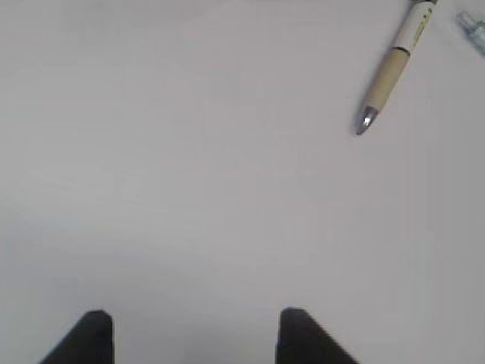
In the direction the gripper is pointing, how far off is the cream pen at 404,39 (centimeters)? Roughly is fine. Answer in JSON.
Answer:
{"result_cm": 24}
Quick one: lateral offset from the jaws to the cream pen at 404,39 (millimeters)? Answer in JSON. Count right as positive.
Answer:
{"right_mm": 125}
